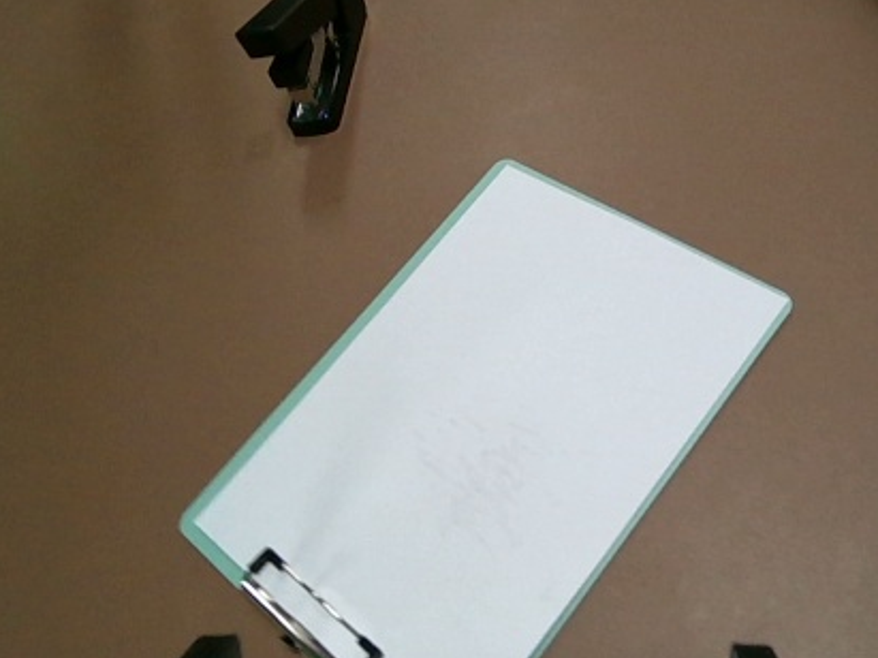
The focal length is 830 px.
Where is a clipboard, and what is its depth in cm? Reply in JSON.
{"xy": [436, 496], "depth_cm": 45.1}
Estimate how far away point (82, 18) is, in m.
0.764
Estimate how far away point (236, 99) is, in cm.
65.4
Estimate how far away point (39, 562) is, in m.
0.493
